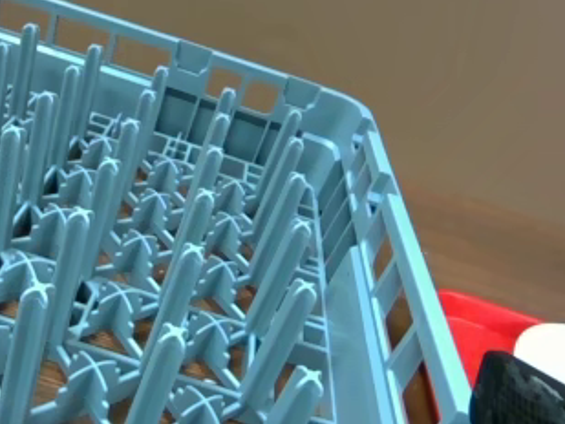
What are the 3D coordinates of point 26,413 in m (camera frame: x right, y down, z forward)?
(-0.106, 0.084, 0.236)

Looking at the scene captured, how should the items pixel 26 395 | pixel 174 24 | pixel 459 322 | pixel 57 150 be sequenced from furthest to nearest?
pixel 174 24, pixel 459 322, pixel 57 150, pixel 26 395

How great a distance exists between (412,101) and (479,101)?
0.217 ft

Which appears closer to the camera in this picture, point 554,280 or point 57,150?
point 57,150

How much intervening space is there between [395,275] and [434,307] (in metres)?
0.050

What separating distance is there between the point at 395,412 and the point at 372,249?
0.125 meters

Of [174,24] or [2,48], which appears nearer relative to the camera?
[2,48]

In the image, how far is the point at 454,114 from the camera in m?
0.634

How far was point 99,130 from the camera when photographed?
0.478 meters

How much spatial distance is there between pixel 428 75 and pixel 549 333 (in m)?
0.275

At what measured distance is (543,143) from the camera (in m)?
0.654

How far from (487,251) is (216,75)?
0.990 ft

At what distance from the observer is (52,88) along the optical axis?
1.527 ft

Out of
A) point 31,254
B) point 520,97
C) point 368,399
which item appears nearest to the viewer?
point 368,399

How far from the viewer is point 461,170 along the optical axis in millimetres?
668

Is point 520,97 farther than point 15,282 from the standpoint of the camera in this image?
Yes

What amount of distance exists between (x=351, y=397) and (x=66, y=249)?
158mm

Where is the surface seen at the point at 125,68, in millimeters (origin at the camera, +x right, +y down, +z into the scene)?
(-132, -121, 481)

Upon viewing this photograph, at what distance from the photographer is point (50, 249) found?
343mm

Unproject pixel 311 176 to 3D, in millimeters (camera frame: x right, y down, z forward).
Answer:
(23, -31, 513)

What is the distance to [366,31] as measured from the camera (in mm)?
587

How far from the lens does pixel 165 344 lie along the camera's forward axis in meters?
0.212

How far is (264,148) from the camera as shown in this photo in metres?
0.509
